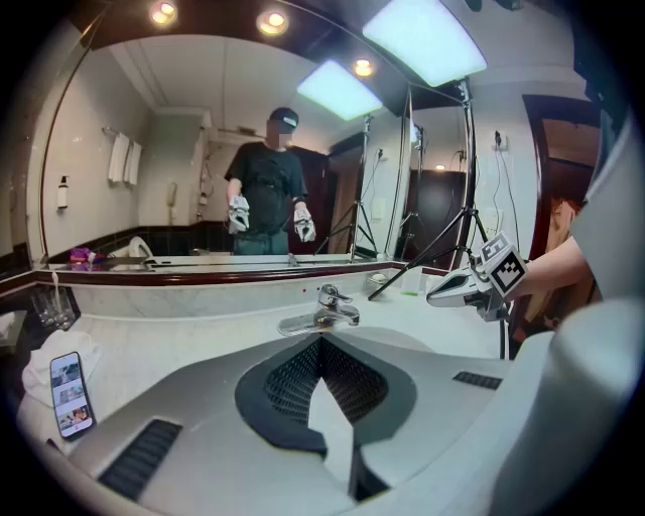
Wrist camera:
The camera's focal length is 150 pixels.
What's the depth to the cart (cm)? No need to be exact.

Not in this picture

